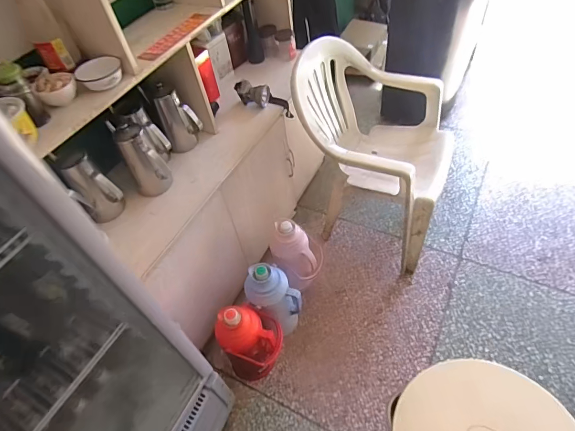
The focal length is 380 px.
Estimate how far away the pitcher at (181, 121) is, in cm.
127.2
